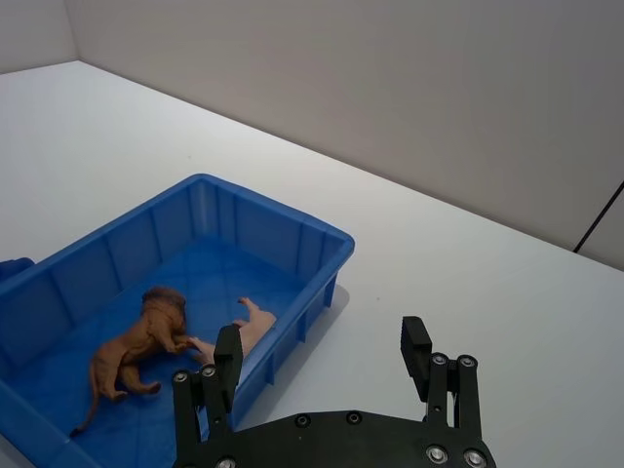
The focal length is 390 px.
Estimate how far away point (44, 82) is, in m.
0.708
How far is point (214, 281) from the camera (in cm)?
37.0
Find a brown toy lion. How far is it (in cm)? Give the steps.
Position in the image: (159, 331)
Opposite edges: (102, 345), (157, 391)
Size in pixels = √((157 − 102)² + (391 − 345)²) = 72 px
True size ≈ 5.1 cm
Depth = focal length × true size / size in pixels = 390 × 5.1 / 72 = 27.6 cm
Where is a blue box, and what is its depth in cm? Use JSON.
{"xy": [211, 239], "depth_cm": 41.2}
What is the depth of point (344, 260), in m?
0.313
